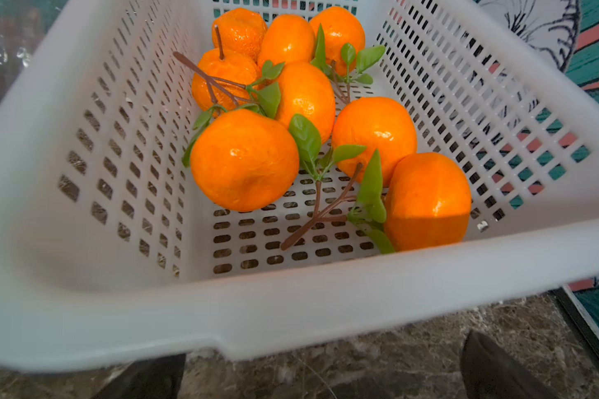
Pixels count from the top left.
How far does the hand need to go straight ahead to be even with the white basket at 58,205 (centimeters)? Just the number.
0.8
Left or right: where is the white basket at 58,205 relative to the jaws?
left
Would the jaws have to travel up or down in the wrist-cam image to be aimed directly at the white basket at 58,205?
up
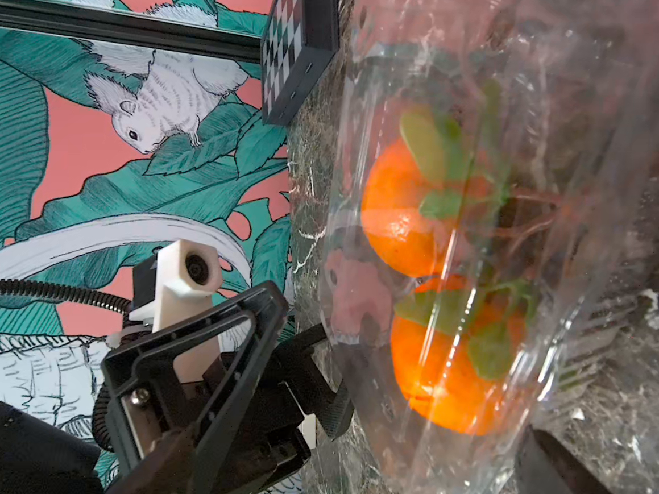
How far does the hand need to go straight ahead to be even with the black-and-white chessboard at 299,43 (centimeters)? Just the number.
36.4
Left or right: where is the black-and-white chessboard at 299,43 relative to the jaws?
left
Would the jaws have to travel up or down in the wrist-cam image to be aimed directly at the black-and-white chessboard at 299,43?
up
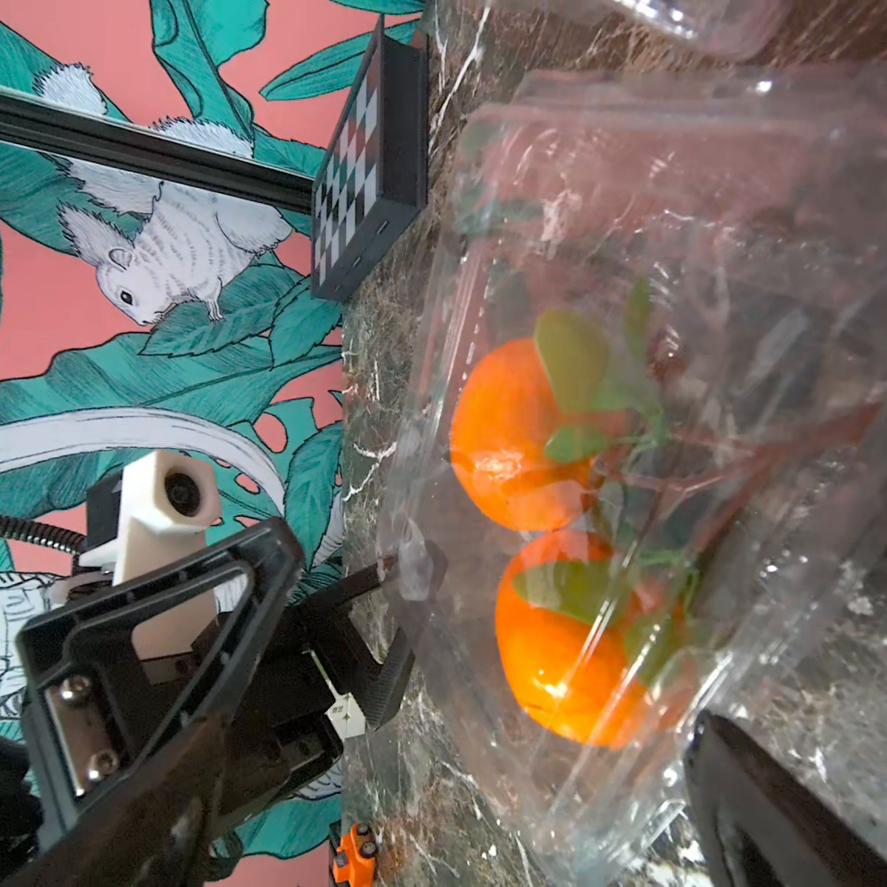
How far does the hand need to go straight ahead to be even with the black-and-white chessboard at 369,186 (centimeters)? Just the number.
36.6
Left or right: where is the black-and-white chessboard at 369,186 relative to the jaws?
left
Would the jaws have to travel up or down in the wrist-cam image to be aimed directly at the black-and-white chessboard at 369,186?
up
